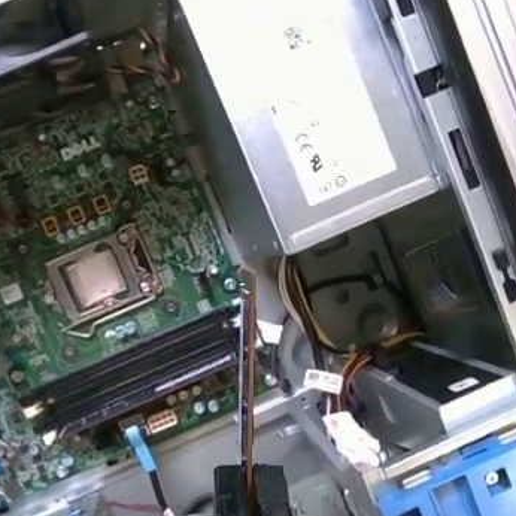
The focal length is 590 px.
- Could you tell me the width of the processor socket @ (108, 278) (m)? Answer in JSON.
- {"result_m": 0.07}
- Find the distance between the processor socket @ (108, 278) and the camera. (Unit: m) Answer in JSON.
- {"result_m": 0.39}
